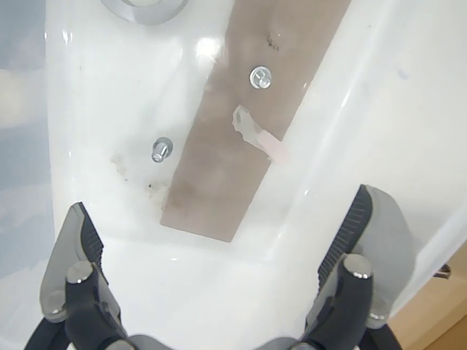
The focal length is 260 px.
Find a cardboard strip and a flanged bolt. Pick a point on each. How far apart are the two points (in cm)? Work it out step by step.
Cardboard strip: pixel (287, 24), depth ≈ 13.7 cm
Flanged bolt: pixel (259, 77), depth ≈ 15.0 cm
Gap across the image ≈ 2.7 cm
Depth gap = 15.0 - 13.7 = 1.3 cm
Distance = √(gap across the image² + depth gap²) = √(2.7² + 1.3²) = 3.0 cm
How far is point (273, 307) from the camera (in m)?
0.280
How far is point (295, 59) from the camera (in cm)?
14.7
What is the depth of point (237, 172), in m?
0.186
